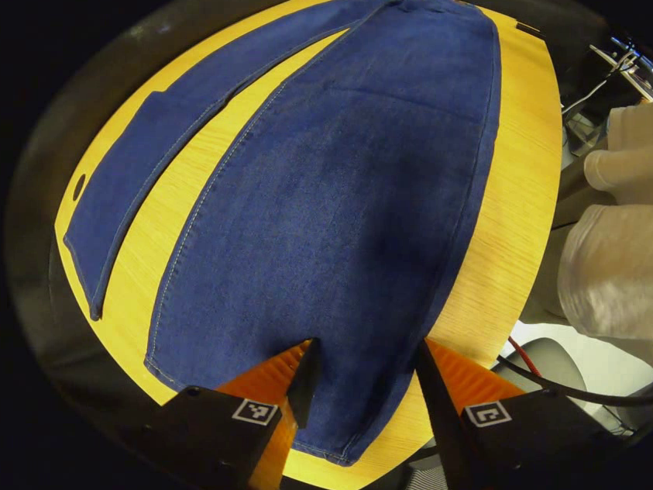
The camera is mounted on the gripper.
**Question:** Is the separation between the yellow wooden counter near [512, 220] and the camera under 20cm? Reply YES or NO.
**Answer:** YES

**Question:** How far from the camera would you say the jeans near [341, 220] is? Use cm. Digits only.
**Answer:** 14.0

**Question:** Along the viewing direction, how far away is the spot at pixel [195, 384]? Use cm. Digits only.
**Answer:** 13.2

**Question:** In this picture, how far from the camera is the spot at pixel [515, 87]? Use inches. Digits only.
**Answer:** 5.6

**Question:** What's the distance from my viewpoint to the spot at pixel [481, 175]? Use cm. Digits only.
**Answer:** 13.1

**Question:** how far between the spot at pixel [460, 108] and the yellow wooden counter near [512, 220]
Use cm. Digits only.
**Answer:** 10.9

